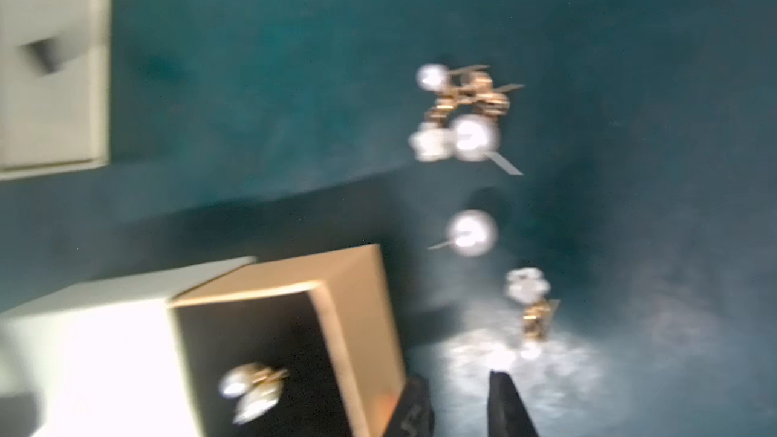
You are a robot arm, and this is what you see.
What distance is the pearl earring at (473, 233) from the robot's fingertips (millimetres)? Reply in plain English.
61 millimetres.
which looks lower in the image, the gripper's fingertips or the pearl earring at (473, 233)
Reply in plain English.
In the image, the gripper's fingertips appear lower than the pearl earring at (473, 233).
